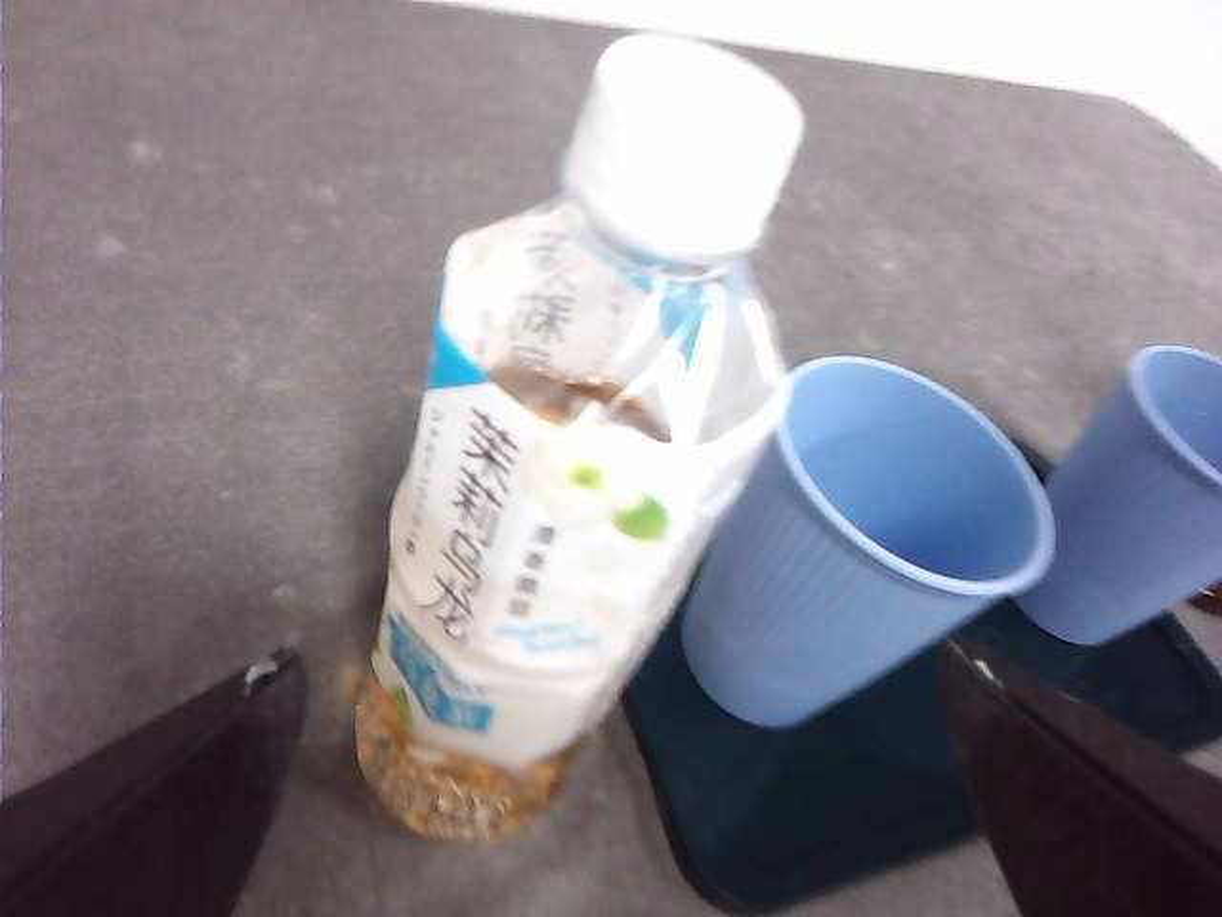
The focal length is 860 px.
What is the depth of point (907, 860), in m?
0.28
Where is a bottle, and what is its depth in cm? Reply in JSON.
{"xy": [604, 400], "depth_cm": 13.3}
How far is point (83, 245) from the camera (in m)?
0.36
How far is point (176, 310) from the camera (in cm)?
35.2
